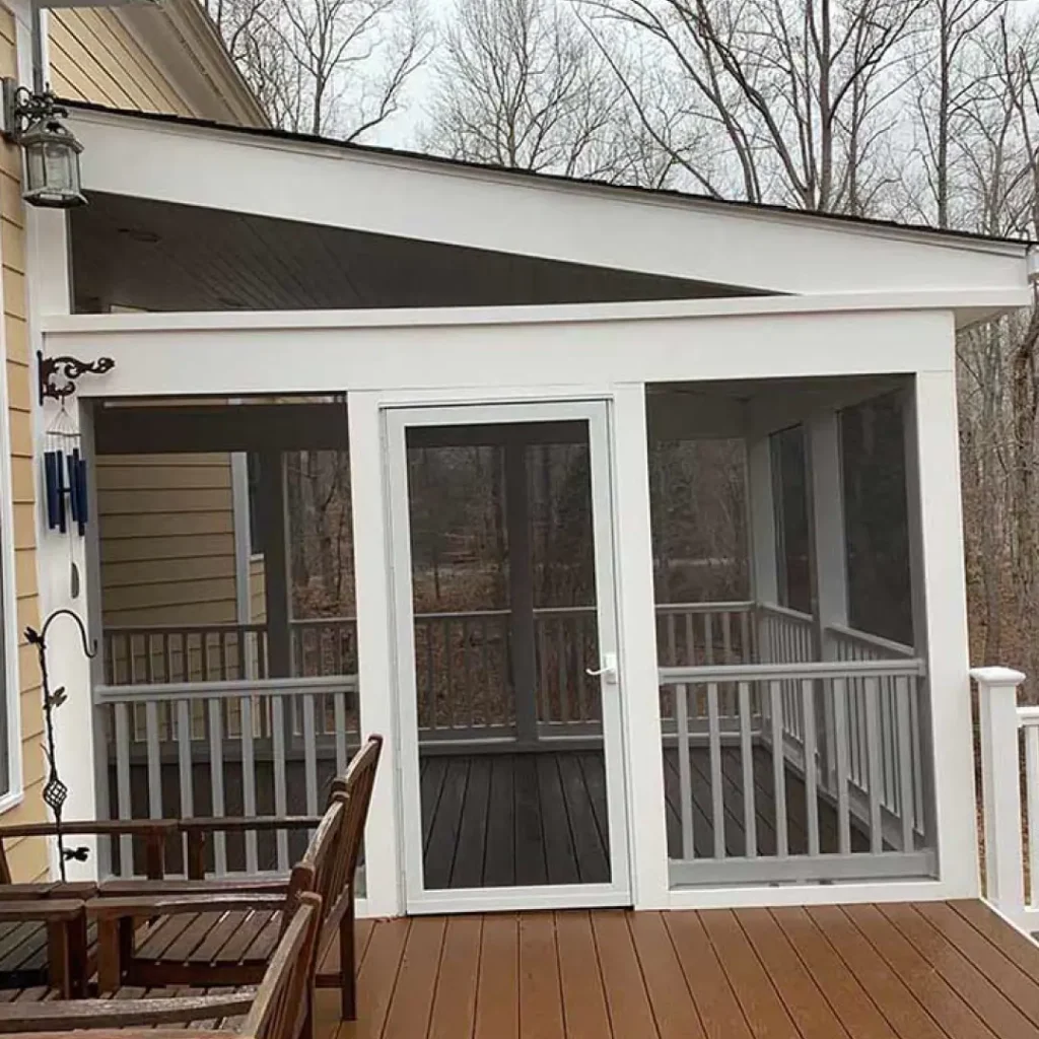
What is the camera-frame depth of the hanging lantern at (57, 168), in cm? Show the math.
Opposite edges: (52, 117), (52, 208)
Physical size across the line of sight ≈ 32.8 cm
Size in the image = 208 - 117 = 91 px
Focal length ≈ 1170 px
Depth = focal length * physical size / size in the image = 1170 * 32.8 / 91 = 421.7 cm
